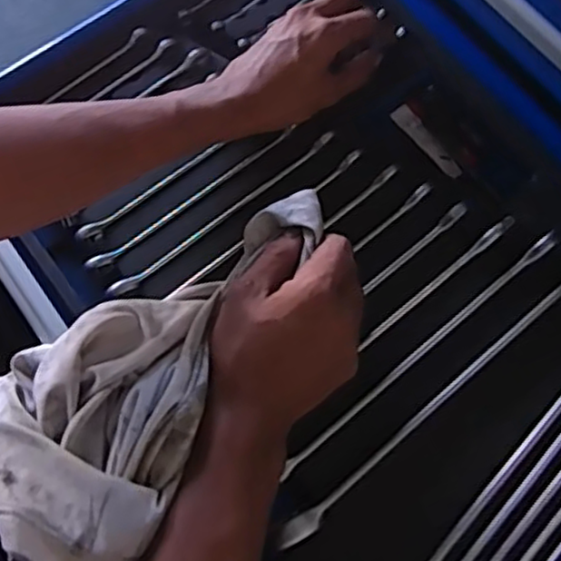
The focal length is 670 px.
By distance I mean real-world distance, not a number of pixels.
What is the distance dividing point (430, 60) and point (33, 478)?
0.440m

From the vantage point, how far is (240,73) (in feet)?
1.610

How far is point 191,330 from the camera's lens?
1.498 ft

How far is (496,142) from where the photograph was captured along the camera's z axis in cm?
56.9

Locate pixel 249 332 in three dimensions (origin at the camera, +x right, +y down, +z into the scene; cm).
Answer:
(-2.0, 3.1, 44.3)

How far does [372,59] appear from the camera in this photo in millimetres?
547

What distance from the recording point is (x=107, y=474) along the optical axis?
16.31 inches

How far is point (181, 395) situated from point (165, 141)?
16.5cm

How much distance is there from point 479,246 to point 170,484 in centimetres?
27.8

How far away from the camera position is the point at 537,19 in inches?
17.78

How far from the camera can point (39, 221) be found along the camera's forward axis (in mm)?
417

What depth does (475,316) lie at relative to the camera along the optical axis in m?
0.518

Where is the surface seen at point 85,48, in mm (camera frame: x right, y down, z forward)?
(-167, -199, 551)

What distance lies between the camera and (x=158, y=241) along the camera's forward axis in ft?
1.707

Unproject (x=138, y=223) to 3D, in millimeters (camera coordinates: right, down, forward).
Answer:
(-110, -46, 522)

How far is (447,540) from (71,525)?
0.801ft
